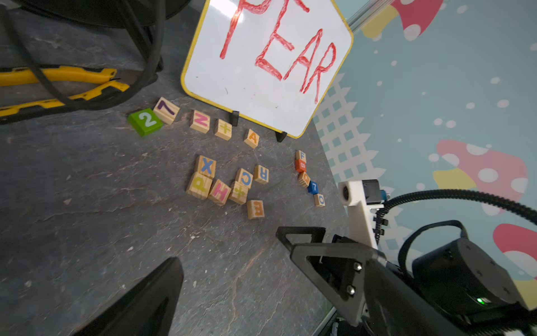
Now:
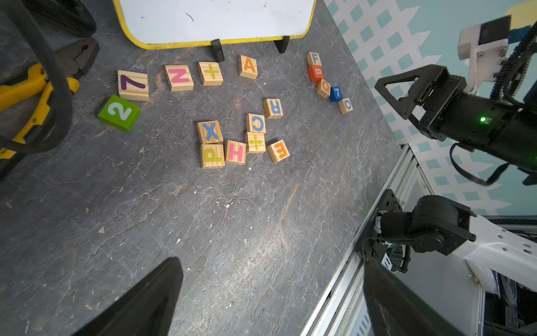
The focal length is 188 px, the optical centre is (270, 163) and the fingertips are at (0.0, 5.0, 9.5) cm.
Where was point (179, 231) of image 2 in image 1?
[136, 240]
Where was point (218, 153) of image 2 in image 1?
[206, 184]
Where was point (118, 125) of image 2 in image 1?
[139, 128]
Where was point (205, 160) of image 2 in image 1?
[192, 184]
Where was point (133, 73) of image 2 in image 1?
[170, 103]
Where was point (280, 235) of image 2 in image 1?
[232, 295]
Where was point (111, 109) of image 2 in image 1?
[142, 116]
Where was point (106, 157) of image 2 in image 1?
[114, 145]
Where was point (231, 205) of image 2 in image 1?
[196, 238]
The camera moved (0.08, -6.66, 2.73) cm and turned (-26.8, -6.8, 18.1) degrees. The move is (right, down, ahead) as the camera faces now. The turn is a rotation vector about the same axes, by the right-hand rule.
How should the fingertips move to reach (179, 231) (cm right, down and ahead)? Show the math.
Match in image 1: (136, 240)
Lens distortion: small
With the camera's turn undone = (136, 240) rotated by (26.8, 6.8, -18.1) degrees = (191, 176)
Parallax in y = 176 - 231 = -55 px
Pixels from centre = 176 - 163 = 13 px
Depth = (focal length · move down - pixels from centre · move ahead) / parallax = (188 · (-6.66) - 13 · 2.73) / (-55) = (-1252.08 - 35.49) / (-55) = -1287.57 / (-55) = 23.4 cm
Right of the camera ≈ -11.5 cm
Down from the camera ≈ 8.1 cm
From the fingertips = (right, down, depth) - fingertips = (-11.5, 8.1, 23.4) - (0.0, 5.0, 9.5) = (-11.5, 3.1, 13.9) cm
Would closing now pinch that exact spot? no
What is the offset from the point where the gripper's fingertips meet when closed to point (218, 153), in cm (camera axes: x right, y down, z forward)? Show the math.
Match in image 1: (206, 184)
Lens distortion: small
With the camera's turn undone = (206, 184) rotated by (26.8, 6.8, -18.1) degrees = (224, 111)
Parallax in y = 111 - 153 = -42 px
Pixels from centre = 111 - 163 = -52 px
Depth = (focal length · move down - pixels from centre · move ahead) / parallax = (188 · (-6.66) - (-52) · 2.73) / (-42) = (-1252.08 - (-141.96)) / (-42) = -1110.12 / (-42) = 26.4 cm
Right of the camera = (x - centre x) · depth / focal length = (218 - 270) · 26.4 / 188 = -7.3 cm
Down from the camera = (y - centre y) · depth / focal length = (153 - 163) · 26.4 / 188 = -1.4 cm
From the fingertips = (right, down, depth) - fingertips = (-7.3, -1.4, 26.4) - (0.0, 5.0, 9.5) = (-7.3, -6.4, 16.9) cm
Would closing now pinch that exact spot? no
